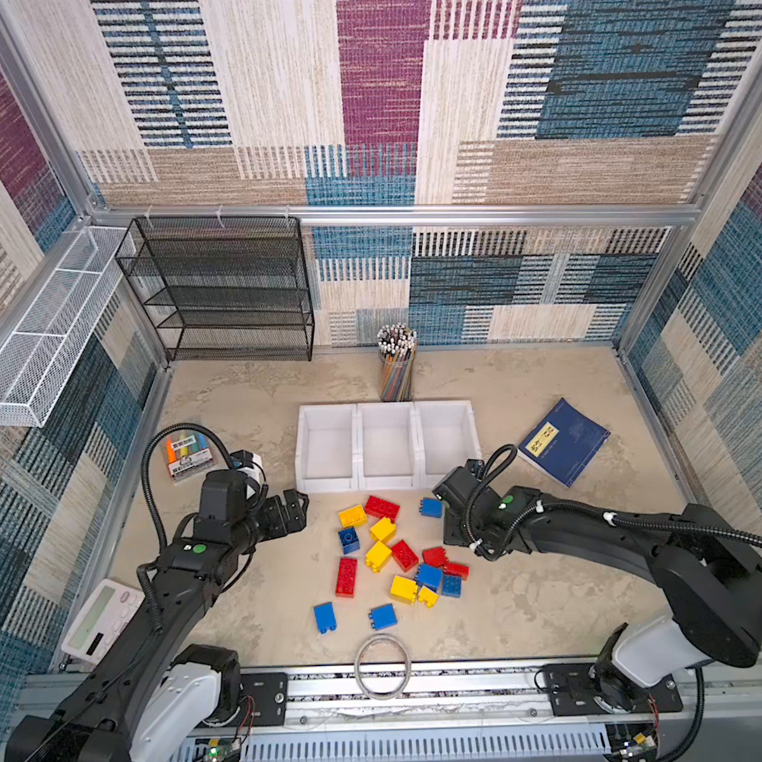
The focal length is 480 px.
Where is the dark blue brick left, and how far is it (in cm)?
(349, 538), 87.5 cm
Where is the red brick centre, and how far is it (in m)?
(401, 553), 0.884 m
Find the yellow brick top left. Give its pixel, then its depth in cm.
(355, 517), 93.2 cm
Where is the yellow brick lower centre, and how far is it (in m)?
(380, 554), 0.871 m
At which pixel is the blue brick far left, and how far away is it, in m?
(325, 616), 0.818 m
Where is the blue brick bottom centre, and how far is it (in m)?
(383, 616), 0.827 m
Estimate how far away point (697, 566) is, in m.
0.449
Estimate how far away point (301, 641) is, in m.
0.804
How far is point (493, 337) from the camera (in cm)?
125.6
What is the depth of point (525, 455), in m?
1.006
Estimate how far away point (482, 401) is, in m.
1.142
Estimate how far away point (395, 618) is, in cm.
82.5
